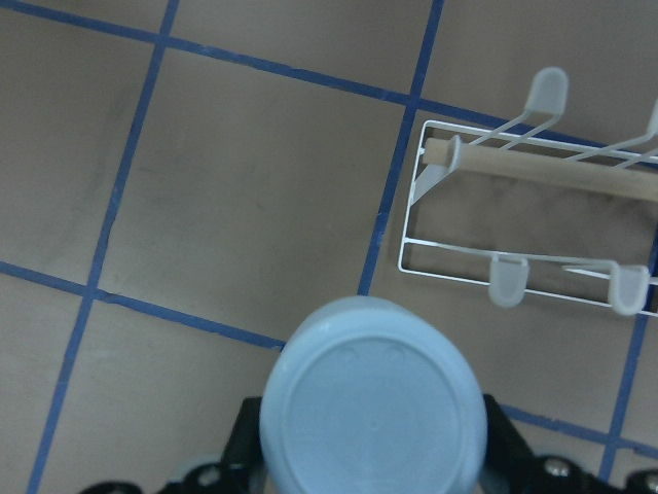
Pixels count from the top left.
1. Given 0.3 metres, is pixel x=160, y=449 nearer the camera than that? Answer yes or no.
no
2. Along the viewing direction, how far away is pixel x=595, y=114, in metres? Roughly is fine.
0.42 metres
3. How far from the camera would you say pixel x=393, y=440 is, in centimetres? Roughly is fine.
13 centimetres
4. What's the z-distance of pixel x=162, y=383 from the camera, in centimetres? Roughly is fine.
42 centimetres
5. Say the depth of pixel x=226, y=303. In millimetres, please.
424 millimetres
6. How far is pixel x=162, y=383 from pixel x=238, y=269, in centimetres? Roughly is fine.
12 centimetres
